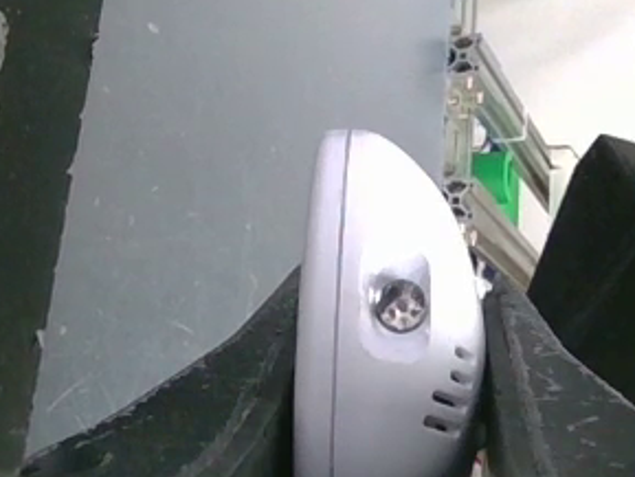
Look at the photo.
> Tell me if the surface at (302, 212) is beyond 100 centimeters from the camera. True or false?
false
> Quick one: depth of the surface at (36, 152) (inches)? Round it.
13 inches
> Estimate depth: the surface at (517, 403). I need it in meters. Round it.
0.09 meters
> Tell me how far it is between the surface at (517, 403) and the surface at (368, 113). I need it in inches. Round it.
19 inches
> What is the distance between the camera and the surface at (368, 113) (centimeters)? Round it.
58 centimeters
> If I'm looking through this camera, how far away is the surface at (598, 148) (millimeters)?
159 millimeters
